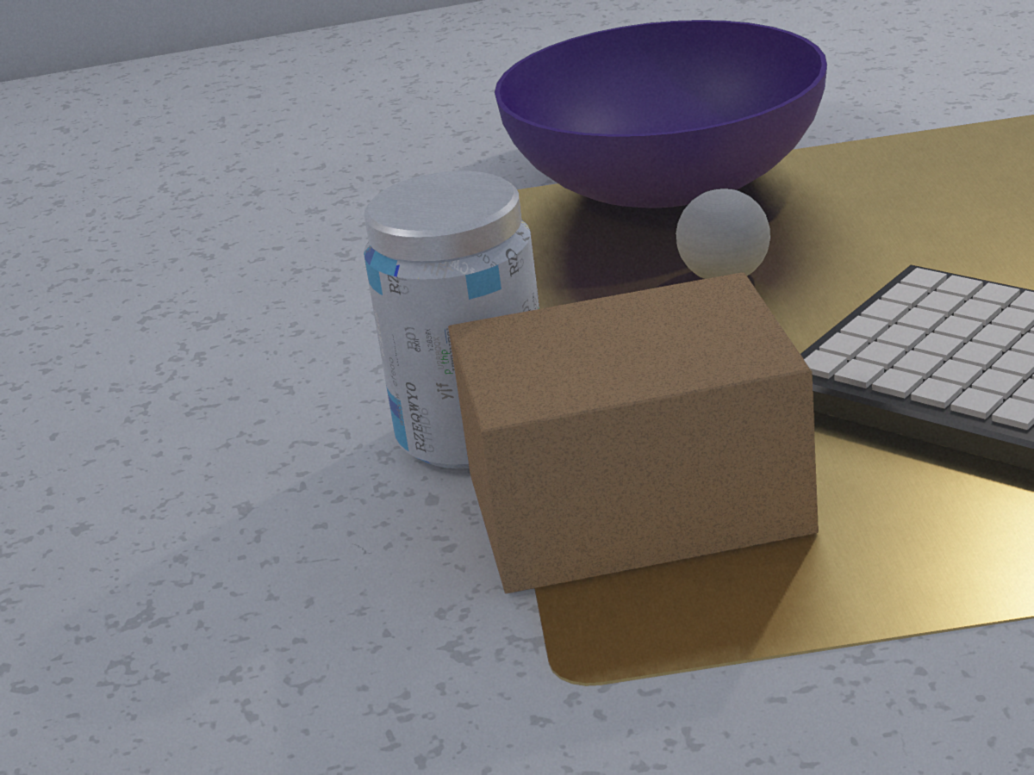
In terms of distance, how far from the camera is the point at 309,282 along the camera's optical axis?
1.006m

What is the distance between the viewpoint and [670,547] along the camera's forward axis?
0.726 metres

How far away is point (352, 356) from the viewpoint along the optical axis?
92.2 centimetres

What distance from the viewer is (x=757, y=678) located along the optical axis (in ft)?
2.170

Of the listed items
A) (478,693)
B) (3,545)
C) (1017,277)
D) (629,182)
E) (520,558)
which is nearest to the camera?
(478,693)

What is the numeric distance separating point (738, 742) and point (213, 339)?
16.87 inches

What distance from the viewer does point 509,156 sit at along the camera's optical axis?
1.136 meters

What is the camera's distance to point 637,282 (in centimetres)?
95.5

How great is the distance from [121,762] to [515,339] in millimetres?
228

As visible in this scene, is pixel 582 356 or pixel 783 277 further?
pixel 783 277

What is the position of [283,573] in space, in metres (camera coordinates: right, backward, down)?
(-0.097, -0.757, 0.077)

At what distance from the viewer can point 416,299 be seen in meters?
0.766

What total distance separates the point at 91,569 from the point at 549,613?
0.205 metres

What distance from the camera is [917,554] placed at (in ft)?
2.346

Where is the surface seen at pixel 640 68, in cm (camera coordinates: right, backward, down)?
(7.6, -112.8, -19.7)

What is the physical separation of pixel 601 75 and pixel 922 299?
0.326m
